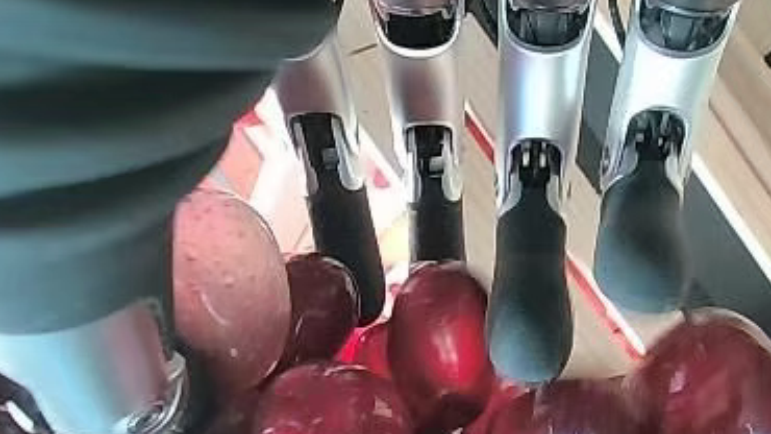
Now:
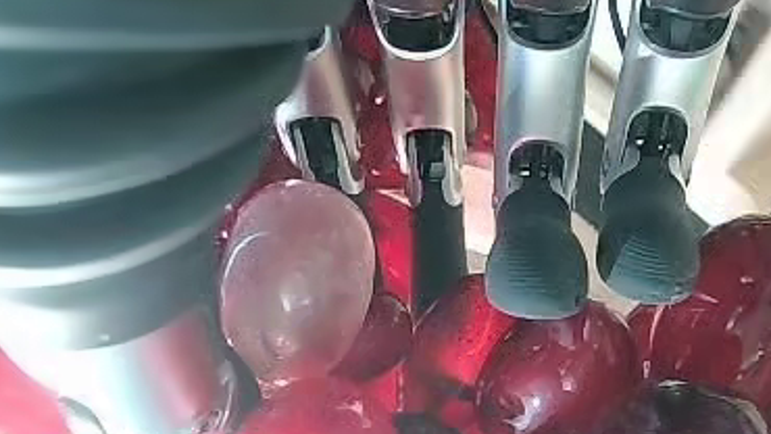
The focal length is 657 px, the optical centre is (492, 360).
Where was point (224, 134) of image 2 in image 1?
on the gripper
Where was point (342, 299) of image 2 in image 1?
moved
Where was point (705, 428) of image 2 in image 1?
moved
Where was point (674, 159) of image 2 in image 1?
on the gripper
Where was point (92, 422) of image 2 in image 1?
on the gripper
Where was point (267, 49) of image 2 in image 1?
on the gripper
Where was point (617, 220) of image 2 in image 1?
on the gripper
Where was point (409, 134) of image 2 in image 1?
on the gripper
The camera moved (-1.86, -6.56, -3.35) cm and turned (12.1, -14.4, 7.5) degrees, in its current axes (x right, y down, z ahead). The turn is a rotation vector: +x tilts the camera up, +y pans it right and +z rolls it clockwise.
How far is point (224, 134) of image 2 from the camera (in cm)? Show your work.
Same point in image 1: it moves with the camera, so can't triangulate
Depth ≈ 6.3 cm
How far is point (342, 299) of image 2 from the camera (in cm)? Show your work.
Same point in image 1: it moved, so can't triangulate
Depth ≈ 10.5 cm
